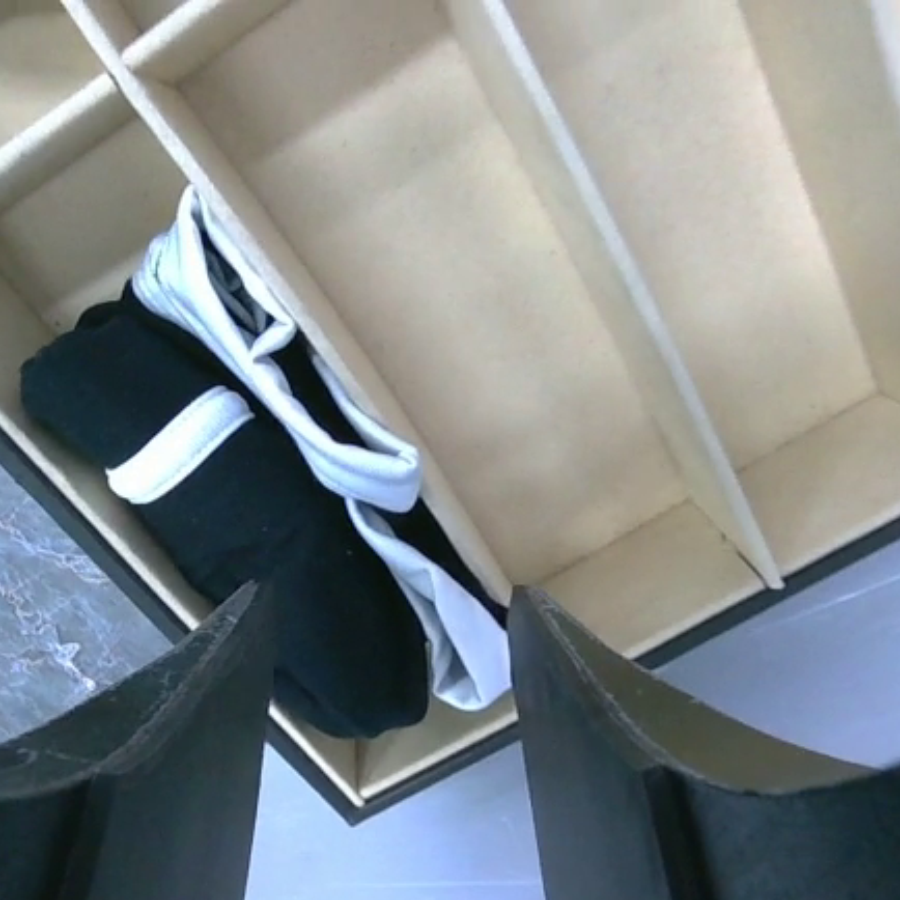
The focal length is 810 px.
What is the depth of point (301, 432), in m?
0.161
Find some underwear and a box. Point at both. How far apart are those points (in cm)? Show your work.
Underwear: at (262, 519), depth: about 16.7 cm
Box: at (428, 272), depth: about 19.7 cm
Offset across the image: about 6.9 cm
Depth offset = 19.7 - 16.7 = 3.0 cm
Distance = sqrt(offset across the image^2 + depth offset^2) = sqrt(6.9^2 + 3.0^2) = 7.5 cm
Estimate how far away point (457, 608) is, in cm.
17.7
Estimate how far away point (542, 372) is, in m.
0.211
